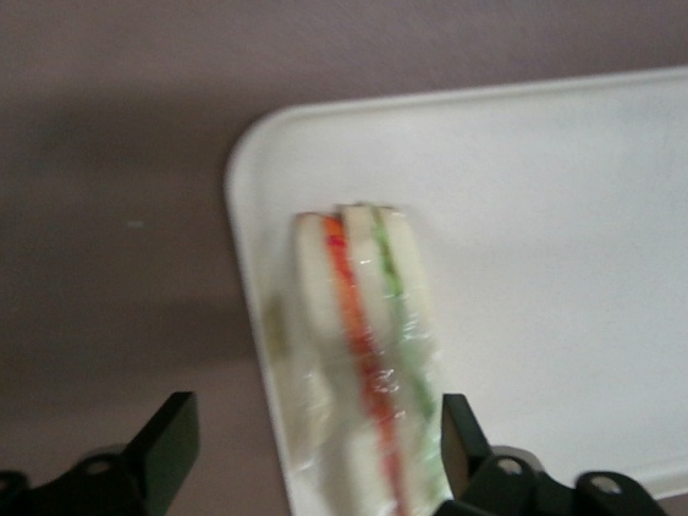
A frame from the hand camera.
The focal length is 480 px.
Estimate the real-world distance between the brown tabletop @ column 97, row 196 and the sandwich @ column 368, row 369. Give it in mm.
Close to 134 mm.
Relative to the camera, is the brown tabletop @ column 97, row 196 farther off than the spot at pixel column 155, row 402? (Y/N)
N
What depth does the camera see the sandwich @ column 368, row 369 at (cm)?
Estimated at 18.5 cm.
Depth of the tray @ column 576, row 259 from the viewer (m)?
0.241 m or so.
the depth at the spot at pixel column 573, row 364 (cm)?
Looks like 26.7 cm.
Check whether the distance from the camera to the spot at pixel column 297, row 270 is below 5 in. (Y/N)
N
